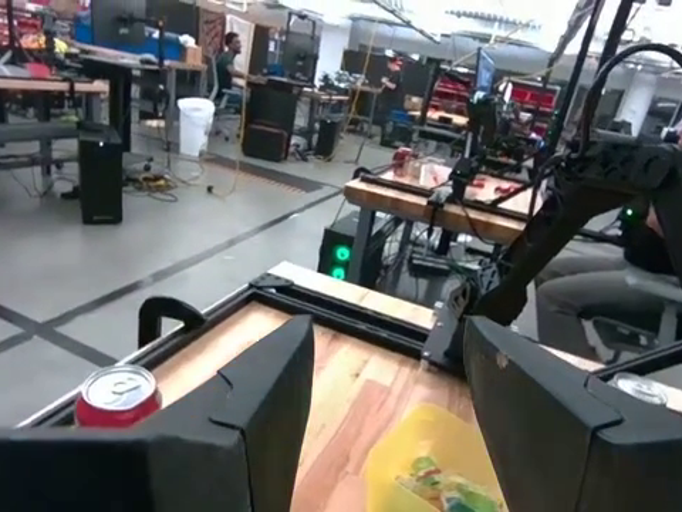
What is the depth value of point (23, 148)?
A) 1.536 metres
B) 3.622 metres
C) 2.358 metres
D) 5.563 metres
B) 3.622 metres
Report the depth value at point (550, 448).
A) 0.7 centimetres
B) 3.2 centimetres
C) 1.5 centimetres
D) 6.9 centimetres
D) 6.9 centimetres
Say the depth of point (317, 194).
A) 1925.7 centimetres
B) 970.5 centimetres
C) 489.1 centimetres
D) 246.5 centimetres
C) 489.1 centimetres
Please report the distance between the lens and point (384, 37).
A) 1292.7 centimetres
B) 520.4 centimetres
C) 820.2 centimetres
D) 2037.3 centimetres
B) 520.4 centimetres
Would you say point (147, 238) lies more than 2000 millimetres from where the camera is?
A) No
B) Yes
B) Yes
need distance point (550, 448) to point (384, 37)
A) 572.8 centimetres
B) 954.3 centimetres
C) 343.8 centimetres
A) 572.8 centimetres
